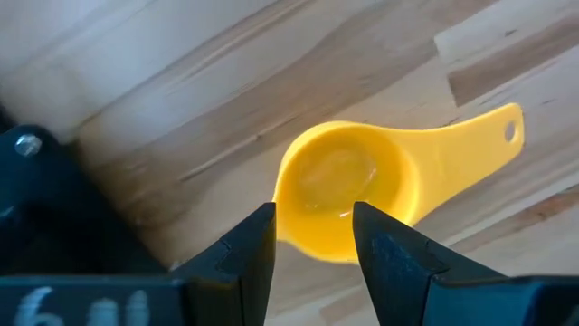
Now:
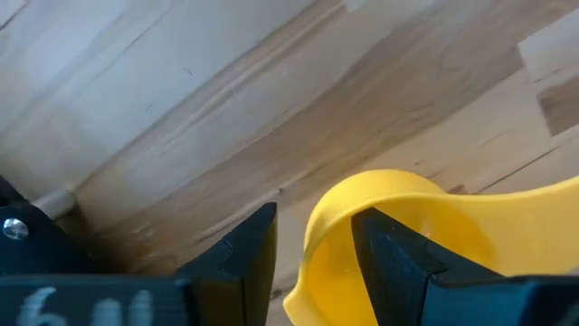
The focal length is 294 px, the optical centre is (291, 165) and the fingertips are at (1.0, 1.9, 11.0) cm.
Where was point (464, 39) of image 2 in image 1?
[398, 29]
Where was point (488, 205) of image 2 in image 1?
[414, 136]
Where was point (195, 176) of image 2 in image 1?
[189, 119]
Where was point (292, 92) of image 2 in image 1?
[273, 57]
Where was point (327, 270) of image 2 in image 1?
[292, 204]
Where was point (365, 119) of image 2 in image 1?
[328, 82]
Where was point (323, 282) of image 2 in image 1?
[290, 215]
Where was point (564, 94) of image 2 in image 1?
[464, 77]
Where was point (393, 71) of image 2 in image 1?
[348, 48]
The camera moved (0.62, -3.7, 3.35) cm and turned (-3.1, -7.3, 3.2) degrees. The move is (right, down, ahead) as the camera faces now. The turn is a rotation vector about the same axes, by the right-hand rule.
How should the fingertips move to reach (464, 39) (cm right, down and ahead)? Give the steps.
Match in image 1: (398, 29)
Lens distortion: small
With the camera's turn undone = (398, 29) rotated by (3.1, 7.3, -3.2) degrees = (437, -7)
Disparity in y = -7 − 39 = -46 px
Pixels from centre = -7 − 165 = -172 px
Depth = (focal length × move down − pixels from centre × move ahead) / disparity = (294 × (-3.7) − (-172) × 3.35) / (-46) = (-1087.8 − (-576.2)) / (-46) = -511.6 / (-46) = 11.1 cm
Right of the camera = (x − centre x) × depth / focal length = (464 − 291) × 11.1 / 294 = 6.5 cm
Down from the camera = (y − centre y) × depth / focal length = (39 − 165) × 11.1 / 294 = -4.8 cm
Offset = (right, down, depth) − fingertips = (6.5, -4.8, 11.1) − (1.0, 1.9, 11.0) = (5.5, -6.7, 0.1) cm
Between the fingers? no
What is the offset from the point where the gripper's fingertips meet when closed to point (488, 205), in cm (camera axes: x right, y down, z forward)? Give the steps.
Match in image 1: (414, 136)
Lens distortion: small
With the camera's turn undone = (414, 136) rotated by (3.1, 7.3, -3.2) degrees = (459, 109)
Disparity in y = 109 − 205 = -96 px
Pixels from centre = 109 − 165 = -56 px
Depth = (focal length × move down − pixels from centre × move ahead) / disparity = (294 × (-3.7) − (-56) × 3.35) / (-96) = (-1087.8 − (-187.6)) / (-96) = -900.2 / (-96) = 9.4 cm
Right of the camera = (x − centre x) × depth / focal length = (488 − 291) × 9.4 / 294 = 6.3 cm
Down from the camera = (y − centre y) × depth / focal length = (205 − 165) × 9.4 / 294 = 1.3 cm
Offset = (right, down, depth) − fingertips = (6.3, 1.3, 9.4) − (1.0, 1.9, 11.0) = (5.3, -0.6, -1.6) cm
Between the fingers? no
